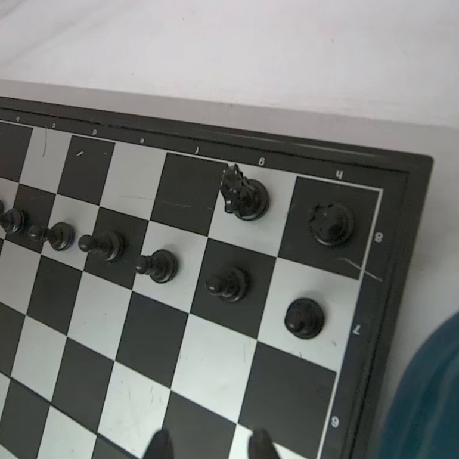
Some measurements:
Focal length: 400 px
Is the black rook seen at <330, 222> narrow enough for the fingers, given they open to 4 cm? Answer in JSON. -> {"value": true}
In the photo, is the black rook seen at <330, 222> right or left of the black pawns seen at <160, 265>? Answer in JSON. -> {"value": "right"}
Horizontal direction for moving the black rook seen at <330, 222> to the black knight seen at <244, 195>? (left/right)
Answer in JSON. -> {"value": "left"}
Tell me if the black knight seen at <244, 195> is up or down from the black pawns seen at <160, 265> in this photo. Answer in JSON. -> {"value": "up"}
